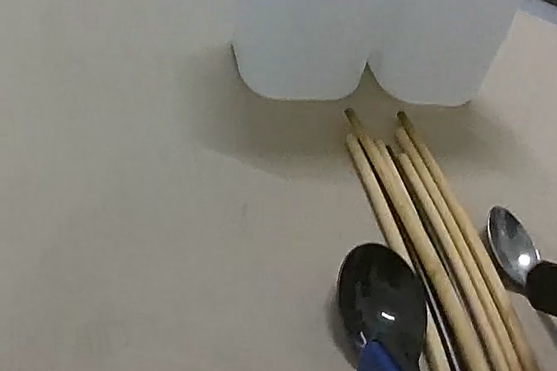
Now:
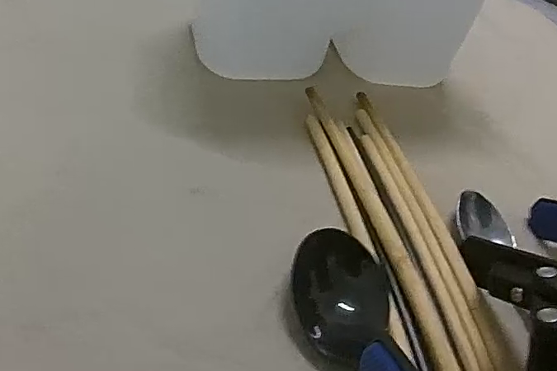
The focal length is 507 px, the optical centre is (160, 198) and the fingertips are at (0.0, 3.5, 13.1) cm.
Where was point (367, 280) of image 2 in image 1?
[406, 291]
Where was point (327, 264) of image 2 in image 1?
[369, 276]
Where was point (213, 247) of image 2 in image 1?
[261, 261]
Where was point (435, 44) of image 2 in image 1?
[465, 66]
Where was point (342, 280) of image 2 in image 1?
[384, 291]
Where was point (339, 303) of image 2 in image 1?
[382, 313]
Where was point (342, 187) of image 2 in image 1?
[380, 203]
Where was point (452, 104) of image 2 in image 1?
[480, 122]
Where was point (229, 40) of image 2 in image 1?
[271, 62]
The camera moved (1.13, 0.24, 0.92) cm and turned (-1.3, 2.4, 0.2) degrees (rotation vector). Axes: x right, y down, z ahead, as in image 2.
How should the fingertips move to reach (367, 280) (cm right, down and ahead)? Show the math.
Match in image 1: (406, 291)
Lens distortion: too large to triangulate
Estimated depth ≈ 15.7 cm
Right of the camera ≈ 6.9 cm
Down from the camera ≈ 2.7 cm
From the fingertips = (right, down, depth) − fingertips = (6.9, 2.7, 15.7) − (0.0, 3.5, 13.1) = (6.9, -0.8, 2.6) cm
Between the fingers? no
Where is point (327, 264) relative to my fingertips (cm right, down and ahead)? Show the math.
Match in image 1: (369, 276)
Lens distortion: too large to triangulate
Estimated depth ≈ 16.2 cm
Right of the camera ≈ 5.6 cm
Down from the camera ≈ 2.2 cm
From the fingertips = (right, down, depth) − fingertips = (5.6, 2.2, 16.2) − (0.0, 3.5, 13.1) = (5.6, -1.3, 3.1) cm
Between the fingers? no
